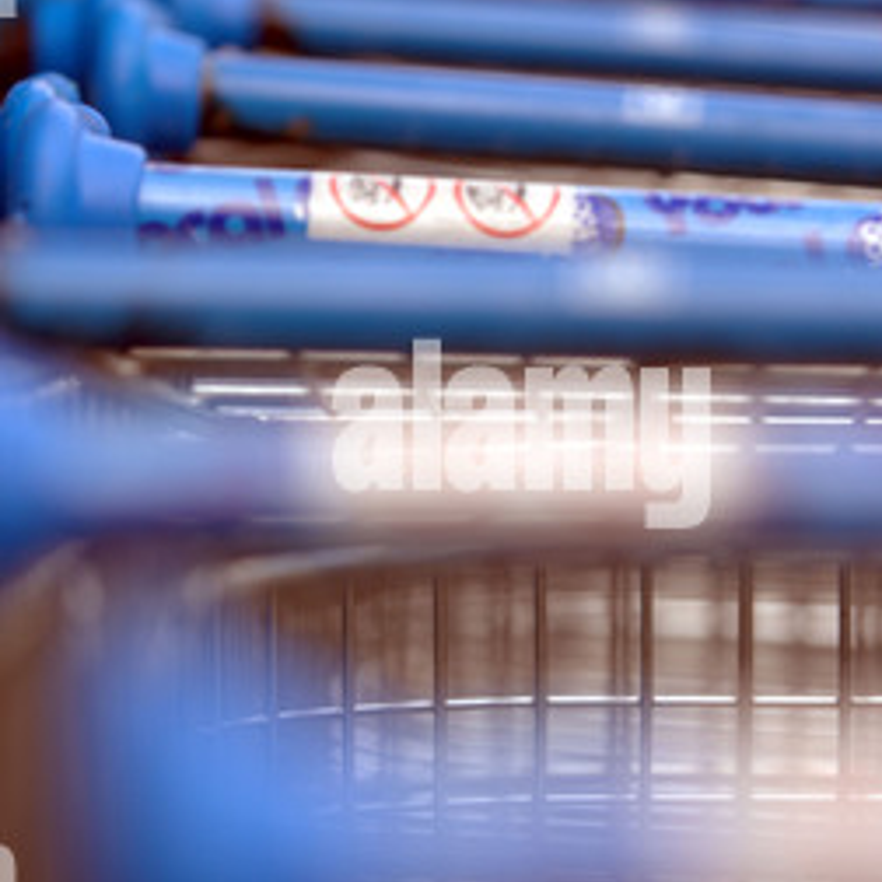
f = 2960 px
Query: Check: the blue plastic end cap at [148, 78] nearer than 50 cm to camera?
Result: no
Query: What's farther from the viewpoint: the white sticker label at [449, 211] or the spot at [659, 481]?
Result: the white sticker label at [449, 211]
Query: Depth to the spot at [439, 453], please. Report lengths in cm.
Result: 86.6 cm
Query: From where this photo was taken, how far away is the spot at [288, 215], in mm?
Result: 1071 mm
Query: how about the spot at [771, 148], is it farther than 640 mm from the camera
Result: yes
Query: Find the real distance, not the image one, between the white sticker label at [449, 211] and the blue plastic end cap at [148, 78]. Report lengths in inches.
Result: 7.7 in
